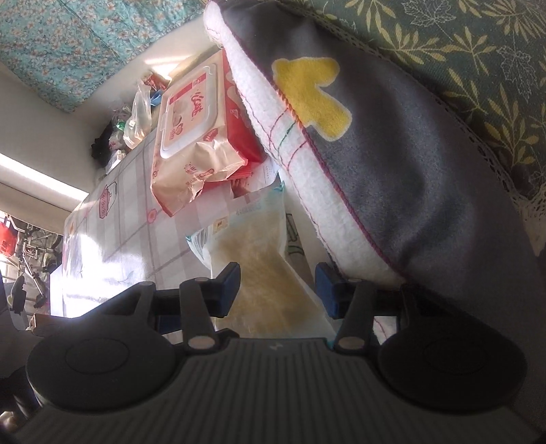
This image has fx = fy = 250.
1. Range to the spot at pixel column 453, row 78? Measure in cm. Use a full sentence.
Looking through the camera, the spot at pixel column 453, row 78 is about 9.1 cm away.
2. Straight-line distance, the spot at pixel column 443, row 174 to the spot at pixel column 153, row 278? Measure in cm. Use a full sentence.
Between the spot at pixel column 443, row 174 and the spot at pixel column 153, row 278, the distance is 30.0 cm.
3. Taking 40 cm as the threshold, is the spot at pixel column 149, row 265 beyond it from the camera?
nope
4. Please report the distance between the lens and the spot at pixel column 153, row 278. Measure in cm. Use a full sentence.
Measured from the camera, the spot at pixel column 153, row 278 is 27.3 cm away.
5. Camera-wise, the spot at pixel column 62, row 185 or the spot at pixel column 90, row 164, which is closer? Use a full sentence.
When the spot at pixel column 62, row 185 and the spot at pixel column 90, row 164 are compared by distance to the camera, the closer is the spot at pixel column 62, row 185.
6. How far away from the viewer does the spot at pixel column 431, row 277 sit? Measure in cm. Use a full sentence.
The depth at the spot at pixel column 431, row 277 is 8.2 cm.
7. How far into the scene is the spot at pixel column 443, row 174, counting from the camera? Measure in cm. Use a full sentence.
Judging by eye, the spot at pixel column 443, row 174 is 8.5 cm from the camera.
